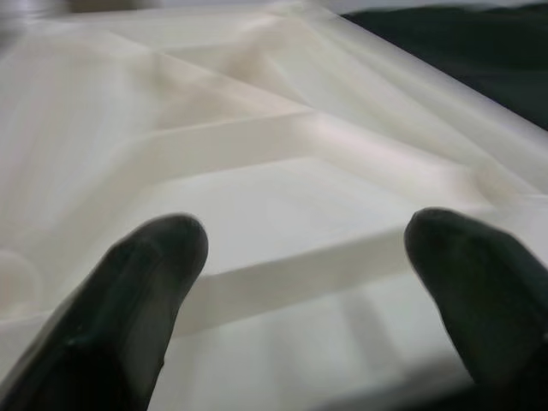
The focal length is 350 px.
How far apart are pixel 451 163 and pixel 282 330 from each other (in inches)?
4.86

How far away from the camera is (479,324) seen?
0.07 meters

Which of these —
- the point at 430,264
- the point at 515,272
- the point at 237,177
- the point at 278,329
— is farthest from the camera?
the point at 237,177

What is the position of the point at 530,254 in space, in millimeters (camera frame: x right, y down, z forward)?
(47, 10, 65)

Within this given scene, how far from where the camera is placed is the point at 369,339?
12.3cm

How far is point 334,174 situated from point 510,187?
0.277 feet

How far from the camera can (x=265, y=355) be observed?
0.390 ft

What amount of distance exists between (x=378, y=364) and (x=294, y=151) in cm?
12.4

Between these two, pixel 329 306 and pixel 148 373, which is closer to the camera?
pixel 148 373

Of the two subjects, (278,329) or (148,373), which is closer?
(148,373)

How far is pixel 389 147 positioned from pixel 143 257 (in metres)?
0.16

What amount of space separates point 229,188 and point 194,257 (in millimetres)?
96

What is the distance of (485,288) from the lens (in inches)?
2.77

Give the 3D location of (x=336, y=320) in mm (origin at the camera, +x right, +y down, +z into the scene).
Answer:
(23, 44, 130)

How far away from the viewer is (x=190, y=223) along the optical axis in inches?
3.70

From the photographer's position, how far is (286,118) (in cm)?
21.5

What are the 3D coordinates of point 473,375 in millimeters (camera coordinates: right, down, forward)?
(42, 37, 74)

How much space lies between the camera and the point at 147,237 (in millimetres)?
72

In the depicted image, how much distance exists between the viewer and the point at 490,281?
2.70 inches

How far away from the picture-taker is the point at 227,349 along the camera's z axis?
12.0 centimetres

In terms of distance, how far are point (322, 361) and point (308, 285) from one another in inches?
1.22

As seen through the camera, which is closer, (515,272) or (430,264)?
(515,272)

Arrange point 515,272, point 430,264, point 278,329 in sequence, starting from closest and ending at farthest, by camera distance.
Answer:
1. point 515,272
2. point 430,264
3. point 278,329
